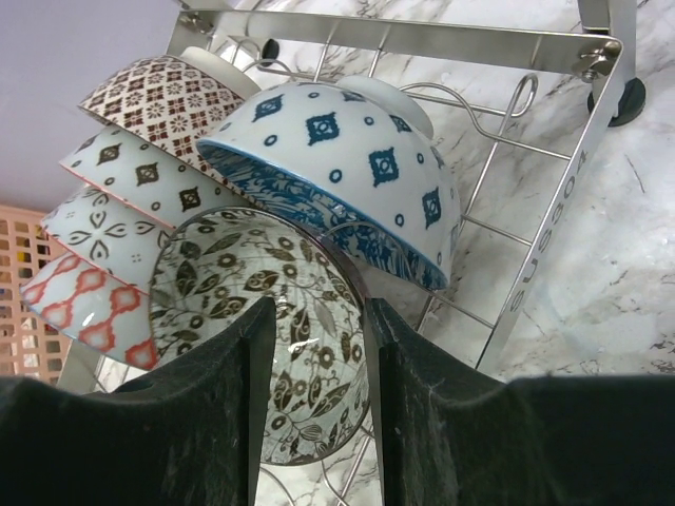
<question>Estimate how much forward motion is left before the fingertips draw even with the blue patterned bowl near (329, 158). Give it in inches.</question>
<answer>Around 0.8in to go.</answer>
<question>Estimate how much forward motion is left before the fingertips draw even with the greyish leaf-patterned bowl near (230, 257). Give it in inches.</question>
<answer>Around 1.7in to go.</answer>
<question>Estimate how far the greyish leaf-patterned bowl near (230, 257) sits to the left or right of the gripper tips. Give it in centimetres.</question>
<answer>Looks like 4.4cm left.</answer>
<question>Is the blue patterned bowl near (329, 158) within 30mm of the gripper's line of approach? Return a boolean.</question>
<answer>False</answer>
